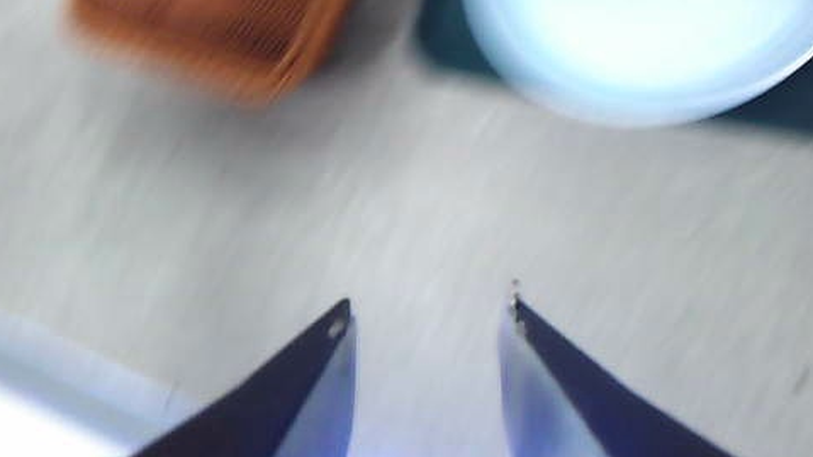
(1) How far away does the plate at x=669, y=36 sit from the point where this was shot?
(A) 246 millimetres
(B) 1052 millimetres
(C) 399 millimetres
(D) 648 millimetres
Solution: C
(2) Left or right of the gripper: the plate at x=669, y=36?
(A) right
(B) left
Solution: A
